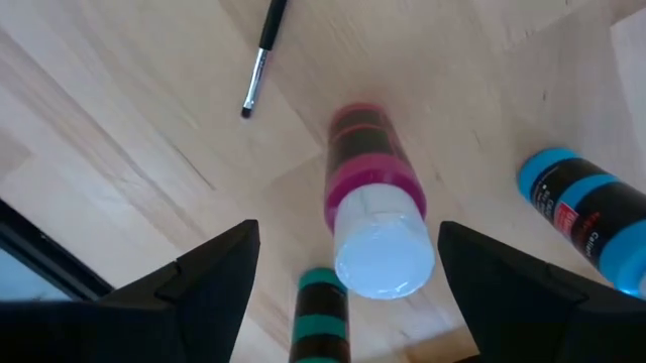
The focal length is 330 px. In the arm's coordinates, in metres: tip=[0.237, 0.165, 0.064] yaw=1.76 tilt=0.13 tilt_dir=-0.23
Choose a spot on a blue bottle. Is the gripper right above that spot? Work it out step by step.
Blue bottle: at (584, 216)
Where the gripper would land: (353, 234)
Gap right in the image ≈ 0.098 m
Gap up in the image ≈ -0.009 m, after correcting for the viewing angle (in raw pixels, the point is above the landing spot)
Image right, in the arm's axes = (cos(yaw), sin(yaw)) = (cos(1.76), sin(1.76)) = (-0.188, 0.982)
Image up, in the arm's axes = (-sin(yaw), cos(yaw)) = (-0.982, -0.188)
Move = gap right · image right + gap up · image up = 0.098 · (-0.188, 0.982) + (-0.009) · (-0.982, -0.188) = (-0.010, 0.098) m
Target = tip + move = (0.237, 0.165) + (-0.010, 0.098) = (0.227, 0.263) m
Length of the move = √((-0.010)² + 0.098²) = 0.099 m
Lined up (within 0.02 m)? 0.099 ≥ 0.02, so no
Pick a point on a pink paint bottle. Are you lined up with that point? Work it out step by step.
Pink paint bottle: at (373, 212)
Where the gripper would land: (353, 234)
Gap right in the image ≈ 0.004 m
Gap up in the image ≈ 0.020 m
Image right, in the arm's axes = (cos(yaw), sin(yaw)) = (cos(1.76), sin(1.76)) = (-0.188, 0.982)
Image up, in the arm's axes = (-sin(yaw), cos(yaw)) = (-0.982, -0.188)
Move = gap right · image right + gap up · image up = 0.004 · (-0.188, 0.982) + 0.020 · (-0.982, -0.188) = (-0.020, 0.000) m
Target = tip + move = (0.237, 0.165) + (-0.020, 0.000) = (0.217, 0.165) m
Length of the move = √((-0.020)² + 0.000²) = 0.02000 m
Lined up (within 0.02 m)? 0.02000 ≥ 0.02, so no
